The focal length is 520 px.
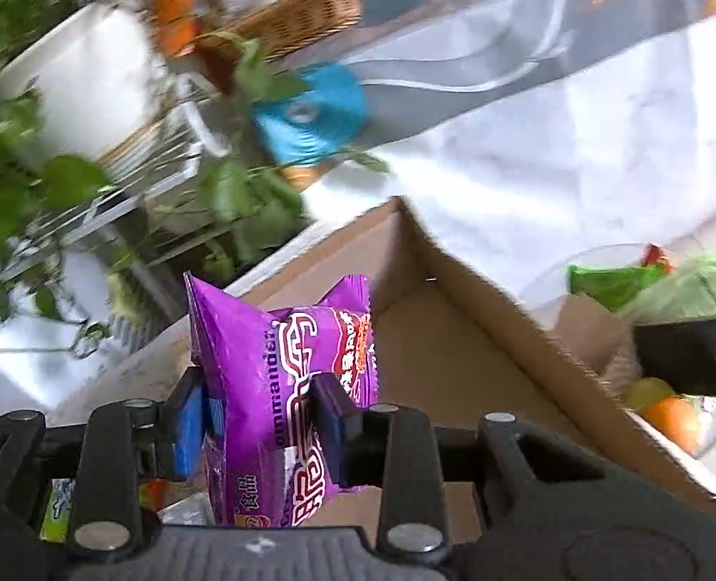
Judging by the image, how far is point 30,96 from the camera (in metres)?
0.30

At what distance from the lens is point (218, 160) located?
417 mm

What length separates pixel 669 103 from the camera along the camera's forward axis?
0.50 m

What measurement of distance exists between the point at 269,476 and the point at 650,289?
48.0 cm

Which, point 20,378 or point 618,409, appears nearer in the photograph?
point 618,409

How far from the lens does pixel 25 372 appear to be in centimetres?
48.3

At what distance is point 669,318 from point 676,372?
2.01 inches

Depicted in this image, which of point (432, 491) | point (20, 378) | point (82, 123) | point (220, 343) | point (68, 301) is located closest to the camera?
point (432, 491)

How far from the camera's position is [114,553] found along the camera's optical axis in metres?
0.05

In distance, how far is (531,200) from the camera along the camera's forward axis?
1.875 ft

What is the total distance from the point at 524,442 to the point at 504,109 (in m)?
0.47

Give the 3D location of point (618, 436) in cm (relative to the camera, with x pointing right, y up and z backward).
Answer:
(13.0, -7.2, -23.1)

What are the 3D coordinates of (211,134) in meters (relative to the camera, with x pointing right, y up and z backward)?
(-0.123, 0.134, -0.428)

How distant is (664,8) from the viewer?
426 millimetres

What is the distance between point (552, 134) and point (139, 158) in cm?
41.2

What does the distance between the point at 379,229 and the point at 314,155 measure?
16.8 cm

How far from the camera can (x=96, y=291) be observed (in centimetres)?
66.7

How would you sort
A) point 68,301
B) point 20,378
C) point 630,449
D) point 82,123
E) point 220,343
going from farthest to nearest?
point 68,301 → point 20,378 → point 82,123 → point 630,449 → point 220,343

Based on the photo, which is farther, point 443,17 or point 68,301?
point 68,301

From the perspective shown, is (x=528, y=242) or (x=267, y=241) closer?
(x=267, y=241)

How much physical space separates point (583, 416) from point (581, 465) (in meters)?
0.21

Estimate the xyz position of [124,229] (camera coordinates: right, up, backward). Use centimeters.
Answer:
(-32.4, 8.5, -68.8)

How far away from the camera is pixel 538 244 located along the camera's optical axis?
611 mm
